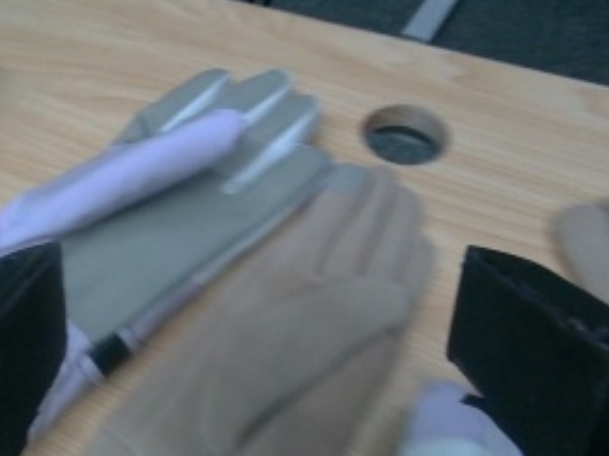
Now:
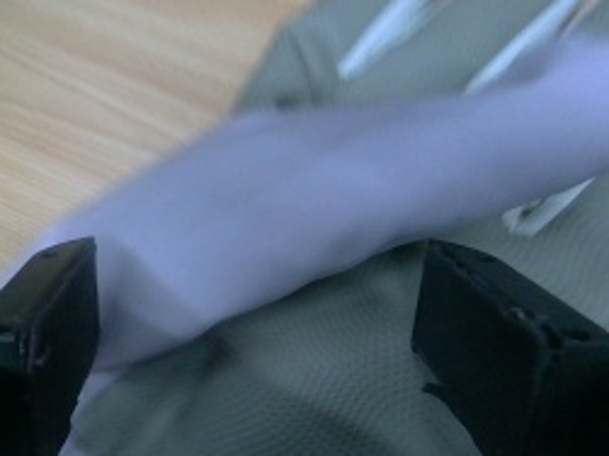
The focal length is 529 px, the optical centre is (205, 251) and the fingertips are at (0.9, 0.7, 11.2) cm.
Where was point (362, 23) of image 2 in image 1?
[176, 109]
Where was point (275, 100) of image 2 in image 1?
[124, 141]
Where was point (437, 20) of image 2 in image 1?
[210, 107]
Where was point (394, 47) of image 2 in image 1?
[184, 119]
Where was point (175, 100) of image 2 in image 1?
[87, 149]
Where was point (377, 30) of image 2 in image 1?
[183, 112]
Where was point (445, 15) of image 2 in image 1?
[209, 106]
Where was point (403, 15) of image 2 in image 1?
[198, 106]
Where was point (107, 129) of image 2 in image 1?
[53, 164]
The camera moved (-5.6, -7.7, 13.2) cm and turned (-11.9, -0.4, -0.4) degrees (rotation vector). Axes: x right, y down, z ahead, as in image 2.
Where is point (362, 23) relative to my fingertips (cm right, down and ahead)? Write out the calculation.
Same point in image 1: (176, 109)
Lens distortion: small
Without the rotation = (176, 109) rotated by (11.9, 0.4, 0.4) degrees = (179, -18)
Shift in x = 179 - 362 = -183 px
Pixels from centre = 179 - 205 = -26 px
Depth = (focal length * move right - pixels from centre * move ahead) / shift = (529 * (-5.6) - (-26) * 13.2) / (-183) = (-2962.4 - (-343.2)) / (-183) = -2619.2 / (-183) = 14.3 cm
Right of the camera = (x - centre x) * depth / focal length = (362 - 205) * 14.3 / 529 = 4.2 cm
Down from the camera = (y - centre y) * depth / focal length = (23 - 251) * 14.3 / 529 = -6.2 cm
From the fingertips = (right, down, depth) - fingertips = (4.2, -6.2, 14.3) - (0.9, 0.7, 11.2) = (3.3, -6.9, 3.1) cm
Between the fingers? no
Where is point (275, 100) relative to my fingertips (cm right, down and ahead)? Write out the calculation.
Same point in image 1: (124, 141)
Lens distortion: small
Without the rotation = (124, 141) rotated by (11.9, 0.4, 0.4) degrees = (124, 19)
Shift in x = 124 - 275 = -151 px
Pixels from centre = 124 - 205 = -81 px
Depth = (focal length * move right - pixels from centre * move ahead) / shift = (529 * (-5.6) - (-81) * 13.2) / (-151) = (-2962.4 - (-1069.2)) / (-151) = -1893.2 / (-151) = 12.5 cm
Right of the camera = (x - centre x) * depth / focal length = (275 - 205) * 12.5 / 529 = 1.7 cm
Down from the camera = (y - centre y) * depth / focal length = (100 - 251) * 12.5 / 529 = -3.6 cm
From the fingertips = (right, down, depth) - fingertips = (1.7, -3.6, 12.5) - (0.9, 0.7, 11.2) = (0.8, -4.3, 1.3) cm
Between the fingers? no
